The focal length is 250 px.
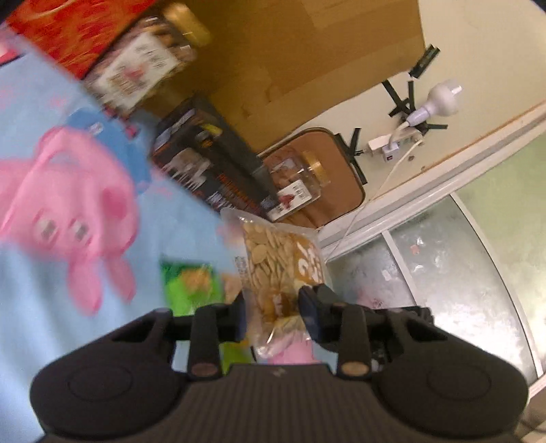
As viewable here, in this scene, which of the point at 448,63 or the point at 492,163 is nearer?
the point at 448,63

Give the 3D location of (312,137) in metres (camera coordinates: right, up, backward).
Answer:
(0.072, 0.212, -0.531)

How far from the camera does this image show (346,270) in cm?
78.3

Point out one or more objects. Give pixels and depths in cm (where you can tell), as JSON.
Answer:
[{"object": "nut jar", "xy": [143, 68], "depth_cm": 21.2}, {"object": "red box", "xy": [68, 37]}, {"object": "green snack packet", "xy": [191, 286], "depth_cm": 22.2}, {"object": "dark box", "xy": [212, 158], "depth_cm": 30.4}, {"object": "blue pig-print cloth", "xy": [51, 307]}, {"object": "clear seed packet", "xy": [280, 266]}]

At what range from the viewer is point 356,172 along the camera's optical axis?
66.1 cm

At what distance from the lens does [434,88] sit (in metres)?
0.41

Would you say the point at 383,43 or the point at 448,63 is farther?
the point at 448,63

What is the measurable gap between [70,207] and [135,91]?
6.80 inches

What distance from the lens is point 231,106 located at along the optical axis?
43.2 cm

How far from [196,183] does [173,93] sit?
0.19m

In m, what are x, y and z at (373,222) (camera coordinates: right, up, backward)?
(0.304, 0.038, -0.785)

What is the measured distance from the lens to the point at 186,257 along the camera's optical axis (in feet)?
0.85

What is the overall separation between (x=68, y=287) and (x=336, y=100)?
54.0 cm

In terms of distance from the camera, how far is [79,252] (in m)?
0.14

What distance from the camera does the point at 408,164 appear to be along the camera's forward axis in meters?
0.71

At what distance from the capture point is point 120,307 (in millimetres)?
154

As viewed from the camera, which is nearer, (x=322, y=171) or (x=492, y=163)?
(x=322, y=171)

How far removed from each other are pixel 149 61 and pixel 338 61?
346mm
